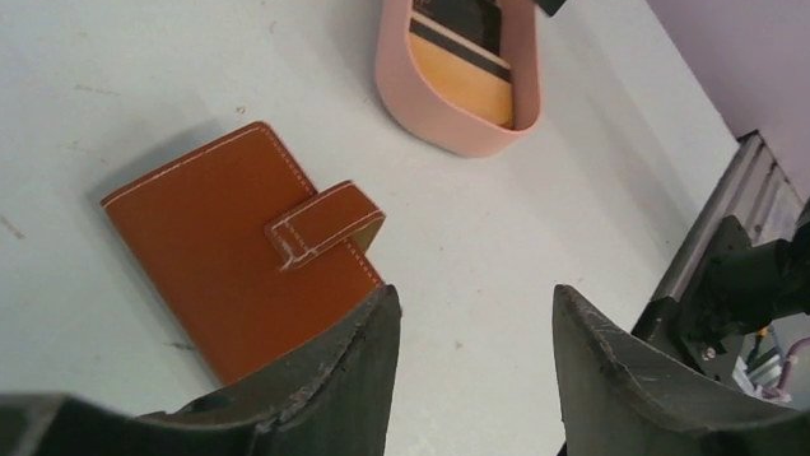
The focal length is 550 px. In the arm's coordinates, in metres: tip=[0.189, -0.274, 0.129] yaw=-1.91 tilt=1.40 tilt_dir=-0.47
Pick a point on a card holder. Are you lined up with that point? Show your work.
Card holder: at (246, 242)
Where the gripper would land if lowered straight down: (303, 378)
Offset right in the picture ≈ -0.041 m
Offset up in the picture ≈ 0.043 m
Picture right, in the arm's axes = (cos(yaw), sin(yaw)) = (cos(-1.91), sin(-1.91)) = (-0.333, -0.943)
Picture up, in the arm's axes = (-sin(yaw), cos(yaw)) = (0.943, -0.333)
Move = offset right × picture right + offset up × picture up = -0.041 × (-0.333, -0.943) + 0.043 × (0.943, -0.333) = (0.054, 0.024) m
New position = tip + move = (0.189, -0.274) + (0.054, 0.024) = (0.243, -0.250) m
Length of the move = √(0.054² + 0.024²) = 0.059 m
Lined up (within 0.02 m)? 0.059 ≥ 0.02, so no
